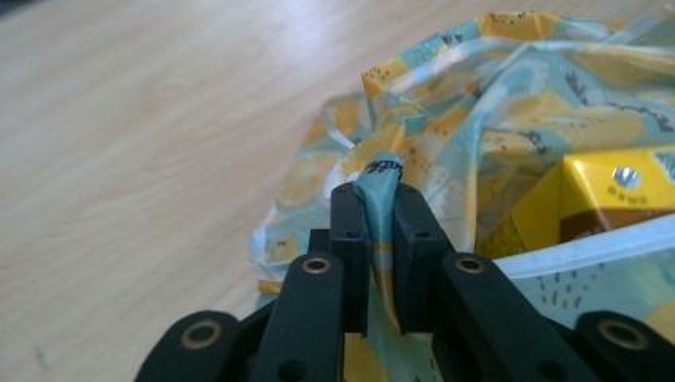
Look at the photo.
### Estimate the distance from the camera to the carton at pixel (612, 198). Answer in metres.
0.091 m

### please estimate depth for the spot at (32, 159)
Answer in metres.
0.233 m

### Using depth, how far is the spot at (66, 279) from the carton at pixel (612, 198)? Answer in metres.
0.252 m

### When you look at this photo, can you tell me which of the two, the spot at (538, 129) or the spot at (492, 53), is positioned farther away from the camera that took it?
the spot at (492, 53)

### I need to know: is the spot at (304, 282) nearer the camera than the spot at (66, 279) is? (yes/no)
yes

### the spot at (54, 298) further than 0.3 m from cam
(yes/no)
no

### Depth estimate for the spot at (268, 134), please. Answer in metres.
0.235 m

